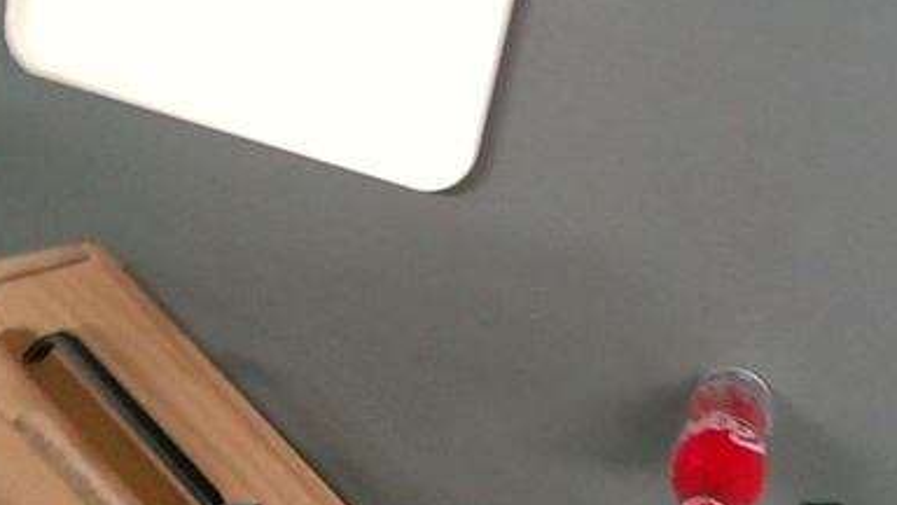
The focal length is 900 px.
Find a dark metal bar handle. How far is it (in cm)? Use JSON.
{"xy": [61, 342], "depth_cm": 57.7}
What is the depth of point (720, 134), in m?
0.58
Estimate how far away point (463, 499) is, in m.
0.67
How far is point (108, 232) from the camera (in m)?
0.70
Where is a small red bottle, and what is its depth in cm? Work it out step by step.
Pixel: (720, 445)
Edges: (671, 464), (764, 472)
Size in pixels = √((764 - 671)² + (472 - 464)²) = 93 px
Actual size ≈ 5.1 cm
Distance = focal length × actual size / size in pixels = 900 × 5.1 / 93 = 49.4 cm
